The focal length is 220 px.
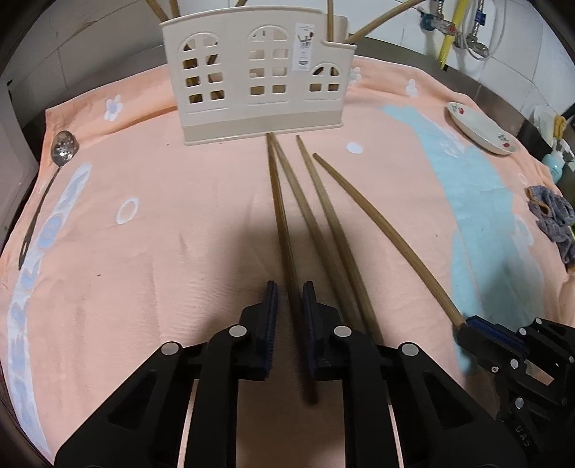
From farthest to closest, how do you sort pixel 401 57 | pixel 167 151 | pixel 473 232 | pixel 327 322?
1. pixel 401 57
2. pixel 167 151
3. pixel 473 232
4. pixel 327 322

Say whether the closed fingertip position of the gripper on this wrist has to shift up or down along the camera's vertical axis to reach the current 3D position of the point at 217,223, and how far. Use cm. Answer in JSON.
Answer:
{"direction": "up", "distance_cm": 4.2}

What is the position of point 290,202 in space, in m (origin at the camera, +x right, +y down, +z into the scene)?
(0.000, -0.023, 0.168)

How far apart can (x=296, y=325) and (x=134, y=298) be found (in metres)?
0.106

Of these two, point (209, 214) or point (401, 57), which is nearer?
point (209, 214)

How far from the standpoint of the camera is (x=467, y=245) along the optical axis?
0.502 ft

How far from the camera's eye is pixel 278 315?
119 mm

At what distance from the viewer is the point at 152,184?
176 millimetres

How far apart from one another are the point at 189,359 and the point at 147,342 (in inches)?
2.36

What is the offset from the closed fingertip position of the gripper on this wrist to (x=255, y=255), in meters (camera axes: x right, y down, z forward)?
(-0.022, -0.020, 0.010)

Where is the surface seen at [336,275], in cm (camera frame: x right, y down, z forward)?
(2.9, 2.7, 13.5)

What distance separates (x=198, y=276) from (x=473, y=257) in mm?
222

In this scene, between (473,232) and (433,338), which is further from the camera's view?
(473,232)

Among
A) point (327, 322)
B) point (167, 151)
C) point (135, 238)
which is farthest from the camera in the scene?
point (167, 151)

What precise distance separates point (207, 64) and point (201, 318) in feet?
0.675

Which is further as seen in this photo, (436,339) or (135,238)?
(135,238)

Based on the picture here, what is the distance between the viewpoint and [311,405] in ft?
0.293

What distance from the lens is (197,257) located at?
13.7 centimetres

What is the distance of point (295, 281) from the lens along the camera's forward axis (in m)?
0.131

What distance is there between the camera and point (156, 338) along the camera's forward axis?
10.3 cm

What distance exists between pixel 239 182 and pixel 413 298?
0.523ft

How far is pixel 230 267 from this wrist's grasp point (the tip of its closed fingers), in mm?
39

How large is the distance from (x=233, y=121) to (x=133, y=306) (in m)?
0.193

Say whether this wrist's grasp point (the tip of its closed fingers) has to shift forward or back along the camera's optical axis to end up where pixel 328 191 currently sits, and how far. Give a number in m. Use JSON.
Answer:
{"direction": "forward", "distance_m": 0.047}

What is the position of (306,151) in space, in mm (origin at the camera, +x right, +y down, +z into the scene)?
(16, -79, 206)

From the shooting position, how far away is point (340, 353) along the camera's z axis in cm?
7.0

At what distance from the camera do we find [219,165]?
191mm
